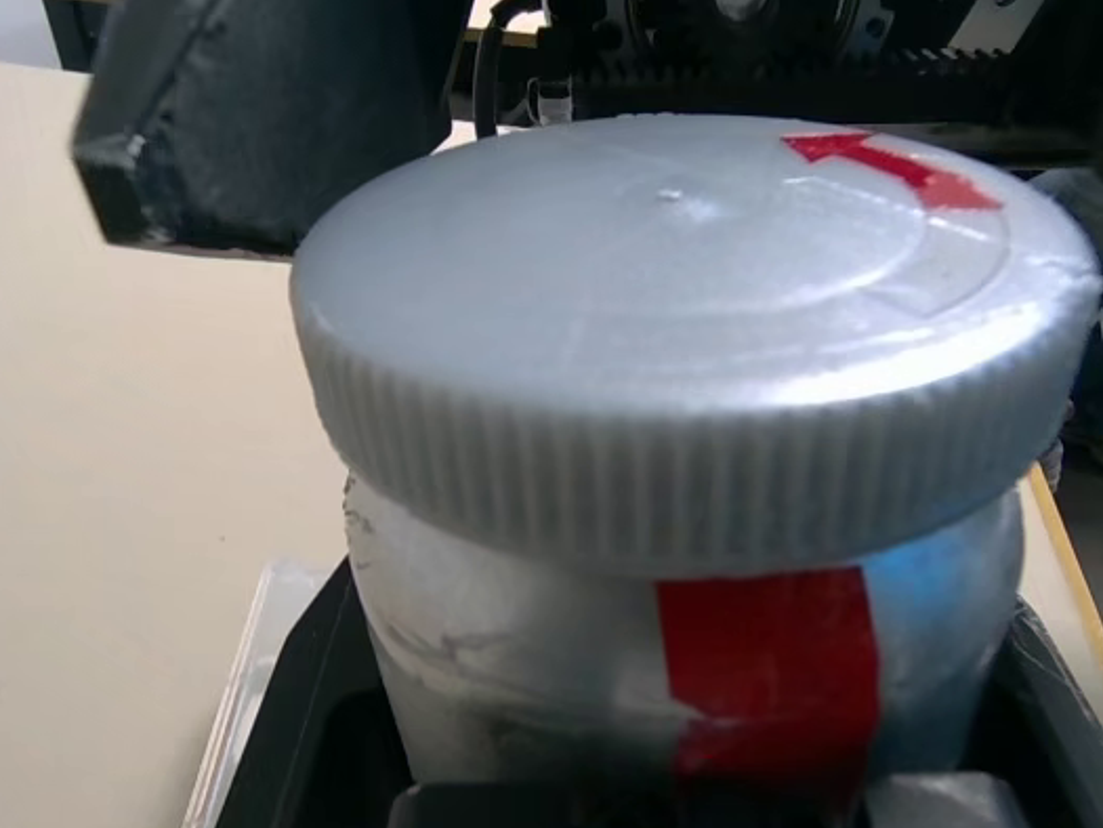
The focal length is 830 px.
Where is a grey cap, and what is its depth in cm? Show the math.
Position in the image: (646, 345)
Edges: (301, 345), (1080, 345)
Apparent span = 1080 − 301 = 779 px
Real span ≈ 5.6 cm
Distance from the camera = focal length × real span / apparent span = 830 × 5.6 / 779 = 6.0 cm
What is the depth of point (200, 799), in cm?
20.4
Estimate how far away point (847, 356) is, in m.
0.053
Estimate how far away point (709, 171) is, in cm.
7.5
